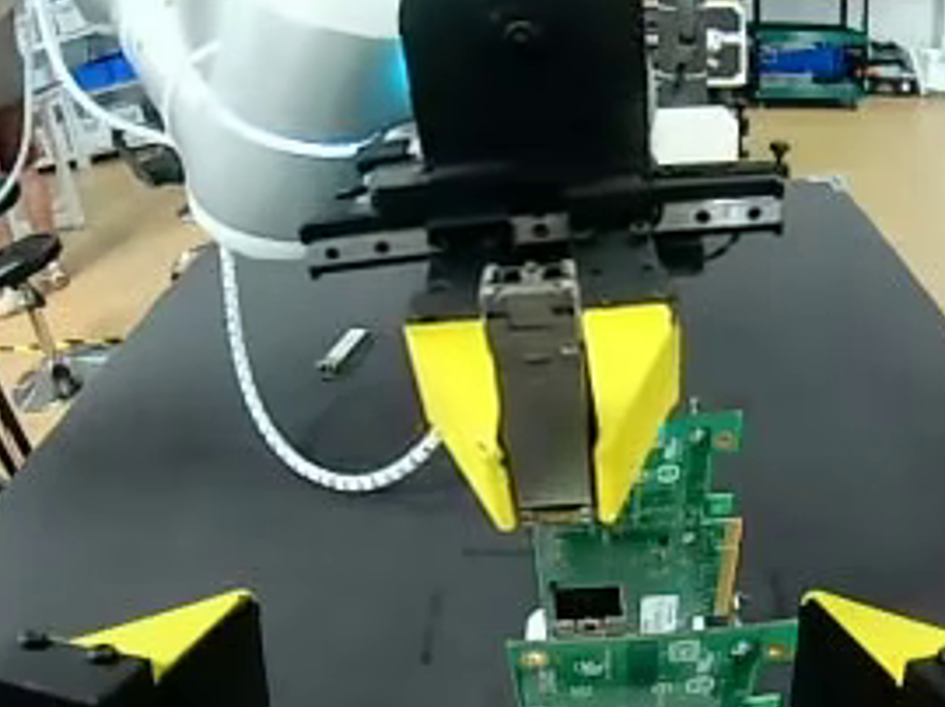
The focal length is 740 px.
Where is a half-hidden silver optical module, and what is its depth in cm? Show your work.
Pixel: (540, 355)
Opposite edges: (500, 399), (590, 387)
Size in the image = sqrt((590 - 500)**2 + (399 - 387)**2) = 91 px
Actual size ~ 1.6 cm
Distance from the camera = focal length * actual size / size in the image = 740 * 1.6 / 91 = 13.0 cm
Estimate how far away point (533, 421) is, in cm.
12.9
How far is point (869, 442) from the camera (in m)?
0.404
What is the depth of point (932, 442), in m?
0.396
